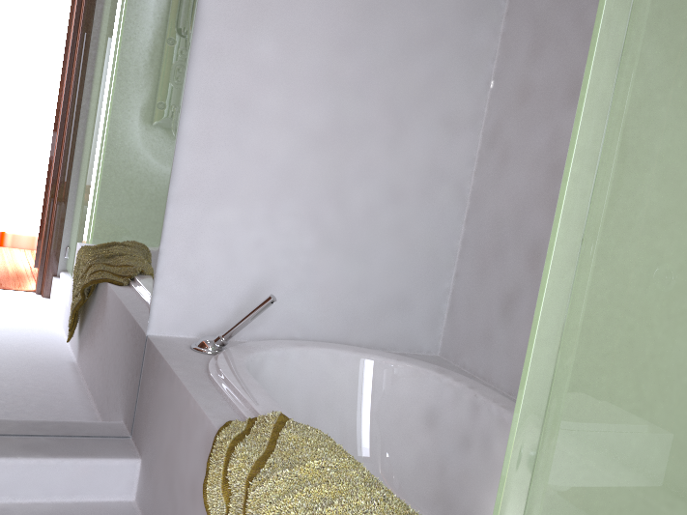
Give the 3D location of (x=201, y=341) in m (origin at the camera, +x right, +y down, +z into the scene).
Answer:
(-0.42, 0.25, 2.56)

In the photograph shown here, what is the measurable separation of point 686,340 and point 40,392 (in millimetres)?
2113

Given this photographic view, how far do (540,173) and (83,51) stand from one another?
4.57 feet

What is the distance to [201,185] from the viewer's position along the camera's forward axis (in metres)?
2.62

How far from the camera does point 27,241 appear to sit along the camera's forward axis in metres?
2.43

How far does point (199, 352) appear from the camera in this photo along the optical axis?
254cm

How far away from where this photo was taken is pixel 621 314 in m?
0.90

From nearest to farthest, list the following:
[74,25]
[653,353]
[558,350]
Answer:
[653,353] < [558,350] < [74,25]

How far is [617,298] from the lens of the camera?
2.99ft

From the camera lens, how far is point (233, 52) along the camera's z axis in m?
2.59

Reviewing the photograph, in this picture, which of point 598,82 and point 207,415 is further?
point 207,415

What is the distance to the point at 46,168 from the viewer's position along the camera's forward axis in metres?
2.42

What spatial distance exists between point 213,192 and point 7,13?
747mm

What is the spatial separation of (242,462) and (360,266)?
4.18 feet

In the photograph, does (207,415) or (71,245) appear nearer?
(207,415)

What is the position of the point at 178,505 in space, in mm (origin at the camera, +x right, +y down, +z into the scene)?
(-405, 610, 2119)

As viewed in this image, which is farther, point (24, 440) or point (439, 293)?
point (439, 293)

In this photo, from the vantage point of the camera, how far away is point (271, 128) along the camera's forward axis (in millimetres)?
2678

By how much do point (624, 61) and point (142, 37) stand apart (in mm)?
1798

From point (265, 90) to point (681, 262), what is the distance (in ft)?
6.46

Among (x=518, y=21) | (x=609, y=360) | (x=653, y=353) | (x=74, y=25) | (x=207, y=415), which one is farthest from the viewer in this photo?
(x=518, y=21)

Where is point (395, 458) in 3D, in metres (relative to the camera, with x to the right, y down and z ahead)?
(0.16, 0.63, 2.69)

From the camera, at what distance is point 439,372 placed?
268cm
